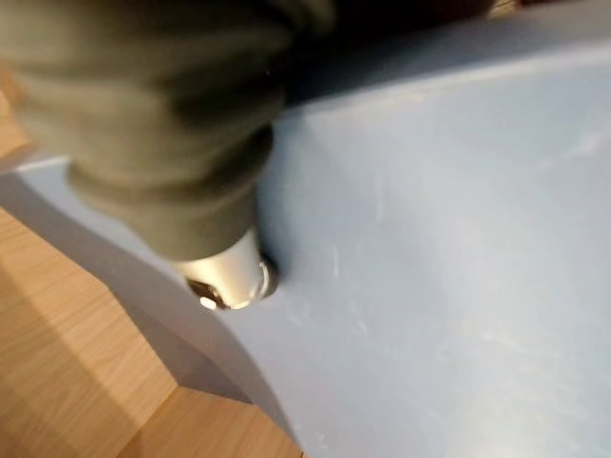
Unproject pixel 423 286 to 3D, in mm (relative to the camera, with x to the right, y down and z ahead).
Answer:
(35, 11, 80)

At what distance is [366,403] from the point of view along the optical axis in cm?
13.1

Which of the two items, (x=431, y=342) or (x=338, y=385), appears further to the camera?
(x=338, y=385)

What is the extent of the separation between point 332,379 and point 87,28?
5.25 inches

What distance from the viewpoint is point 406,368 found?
10.4 centimetres

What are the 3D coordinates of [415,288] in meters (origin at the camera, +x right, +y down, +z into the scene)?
(0.033, 0.012, 0.081)

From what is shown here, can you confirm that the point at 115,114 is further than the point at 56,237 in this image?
No

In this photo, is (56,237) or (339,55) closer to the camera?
(339,55)

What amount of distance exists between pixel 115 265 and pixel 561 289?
18.6 centimetres

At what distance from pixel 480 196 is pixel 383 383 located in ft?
0.27

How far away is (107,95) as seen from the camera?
53 millimetres

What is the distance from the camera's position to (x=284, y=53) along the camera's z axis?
0.06 m

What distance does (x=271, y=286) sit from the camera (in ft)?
0.33

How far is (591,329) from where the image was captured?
68 millimetres

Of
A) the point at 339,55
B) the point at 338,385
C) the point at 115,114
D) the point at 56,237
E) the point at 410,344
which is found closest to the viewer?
the point at 115,114

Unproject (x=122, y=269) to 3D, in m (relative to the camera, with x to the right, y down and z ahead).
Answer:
(-0.093, 0.014, 0.167)

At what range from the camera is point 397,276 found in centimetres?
8.1

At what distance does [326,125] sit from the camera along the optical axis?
0.06 meters

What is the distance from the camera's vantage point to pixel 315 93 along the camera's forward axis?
0.06 meters

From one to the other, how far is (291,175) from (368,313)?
50 mm

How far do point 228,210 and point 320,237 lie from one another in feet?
0.09

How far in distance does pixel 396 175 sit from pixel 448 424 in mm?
104

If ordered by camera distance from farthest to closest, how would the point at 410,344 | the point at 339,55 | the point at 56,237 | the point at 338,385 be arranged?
the point at 56,237
the point at 338,385
the point at 410,344
the point at 339,55
